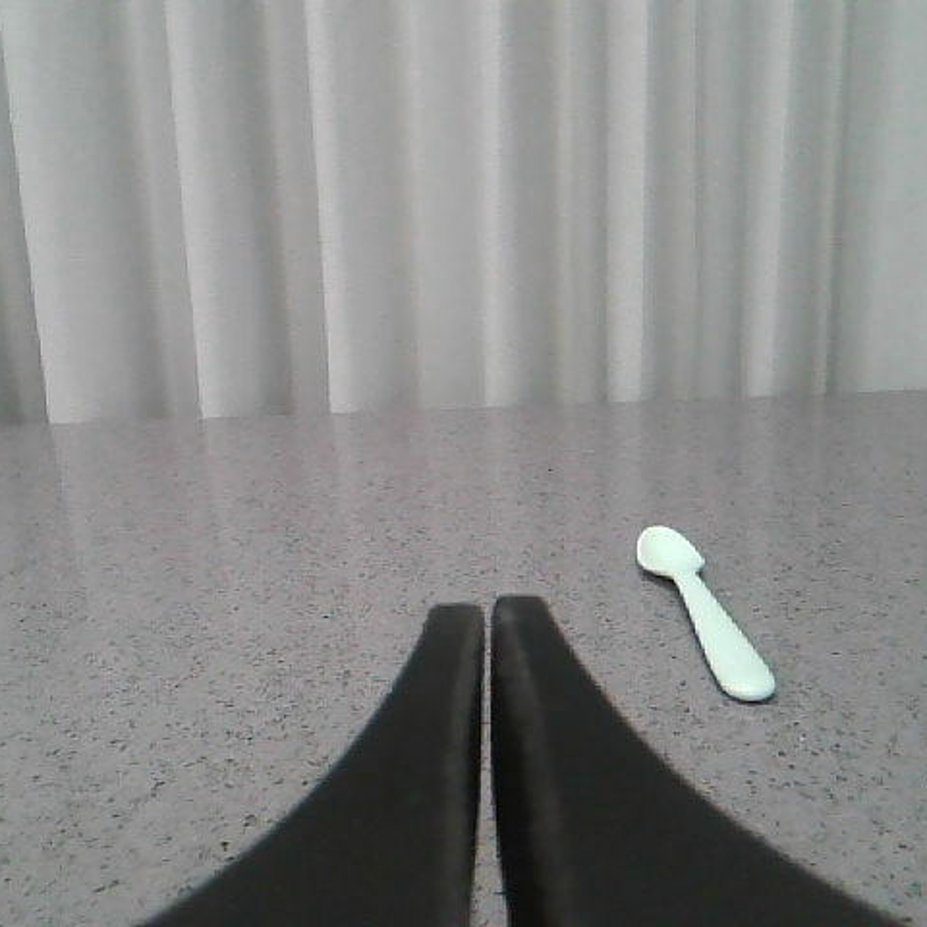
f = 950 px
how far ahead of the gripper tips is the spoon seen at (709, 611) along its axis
about 268 millimeters
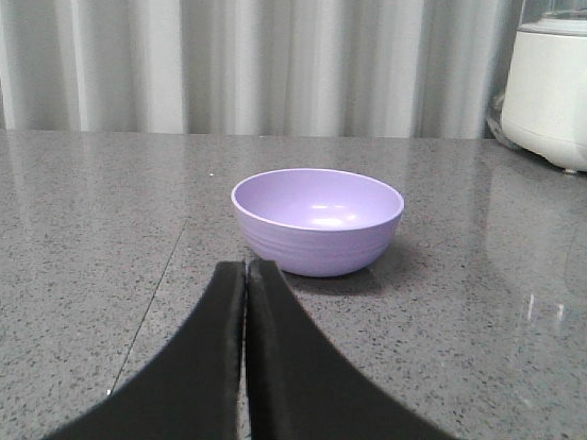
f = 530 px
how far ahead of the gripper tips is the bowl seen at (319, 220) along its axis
about 311 millimeters
